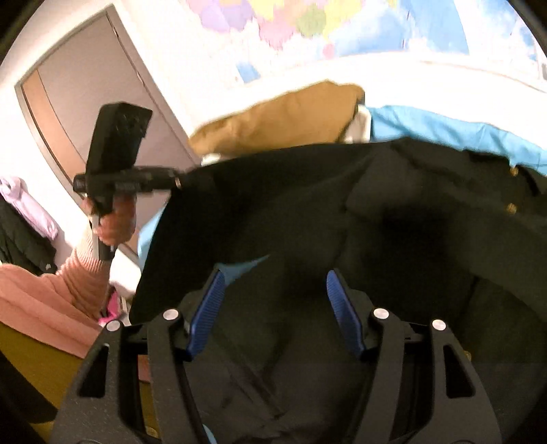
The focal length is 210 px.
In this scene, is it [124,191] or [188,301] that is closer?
[188,301]

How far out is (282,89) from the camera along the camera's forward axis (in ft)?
1.705

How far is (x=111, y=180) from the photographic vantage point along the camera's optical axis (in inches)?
5.93

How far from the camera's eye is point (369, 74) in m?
0.309

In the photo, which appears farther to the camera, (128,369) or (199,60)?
(199,60)

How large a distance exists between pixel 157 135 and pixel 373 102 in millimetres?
1306

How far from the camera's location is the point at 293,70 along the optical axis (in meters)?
0.434

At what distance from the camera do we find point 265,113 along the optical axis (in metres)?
0.324

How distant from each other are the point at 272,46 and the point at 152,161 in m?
1.150

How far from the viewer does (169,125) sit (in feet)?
3.873

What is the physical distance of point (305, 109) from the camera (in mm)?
287

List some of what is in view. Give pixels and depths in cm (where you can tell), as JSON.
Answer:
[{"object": "black garment", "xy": [376, 212]}, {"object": "blue sheet", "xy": [444, 129], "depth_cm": 26.1}, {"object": "map", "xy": [342, 24]}]

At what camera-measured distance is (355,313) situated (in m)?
0.072

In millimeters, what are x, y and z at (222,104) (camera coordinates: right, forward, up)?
(-236, 821, 512)

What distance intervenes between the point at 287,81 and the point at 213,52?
32.6 cm

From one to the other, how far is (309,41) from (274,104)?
0.199 meters

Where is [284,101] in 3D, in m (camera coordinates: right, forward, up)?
(0.014, 0.311, 0.196)

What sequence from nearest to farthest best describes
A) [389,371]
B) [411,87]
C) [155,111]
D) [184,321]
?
[389,371] < [184,321] < [411,87] < [155,111]
